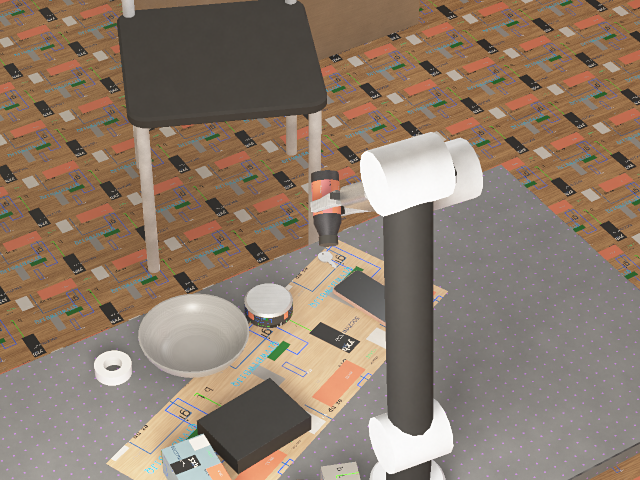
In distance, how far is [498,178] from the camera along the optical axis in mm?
3163

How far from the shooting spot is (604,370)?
109.94 inches

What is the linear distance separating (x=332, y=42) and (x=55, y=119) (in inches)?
30.54

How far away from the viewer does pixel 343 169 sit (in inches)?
162.40

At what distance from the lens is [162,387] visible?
2.76 metres

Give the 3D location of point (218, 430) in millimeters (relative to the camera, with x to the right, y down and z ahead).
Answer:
(-163, 307, 2641)

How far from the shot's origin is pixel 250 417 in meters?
2.66

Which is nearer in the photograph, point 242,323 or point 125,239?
point 242,323

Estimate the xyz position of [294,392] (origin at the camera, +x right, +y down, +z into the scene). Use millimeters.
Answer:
(-43, 255, 2750)

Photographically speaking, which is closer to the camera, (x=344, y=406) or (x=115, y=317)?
(x=344, y=406)

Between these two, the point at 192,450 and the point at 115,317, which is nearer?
the point at 192,450

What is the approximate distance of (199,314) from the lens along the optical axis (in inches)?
112.43

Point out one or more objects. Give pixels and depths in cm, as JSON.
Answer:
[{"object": "can", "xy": [268, 305], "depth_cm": 285.2}]

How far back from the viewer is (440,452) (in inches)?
97.76

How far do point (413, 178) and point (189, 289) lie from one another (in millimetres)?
1698

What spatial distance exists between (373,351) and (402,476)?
1.155 ft

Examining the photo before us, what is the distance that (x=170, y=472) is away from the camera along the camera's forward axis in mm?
2572

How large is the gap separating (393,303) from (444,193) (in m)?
0.20
